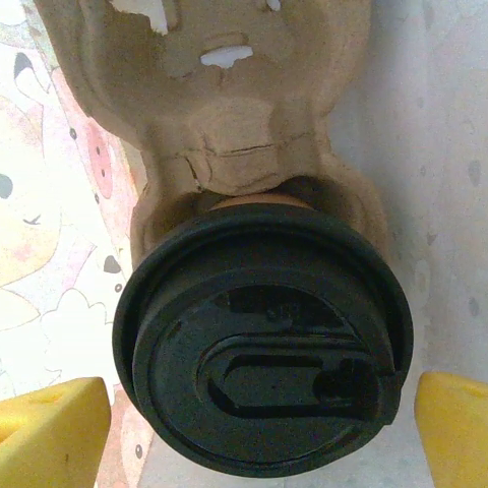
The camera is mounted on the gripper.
Operator: Is the pulp tray near (x=236, y=123) within a radius of 2 inches around the gripper fingertips?
Robot: no
Operator: Estimate the distance from the fingertips to the takeout coffee near (x=262, y=341). Tell me briefly.
Robot: Around 0.5 inches, I'd say.
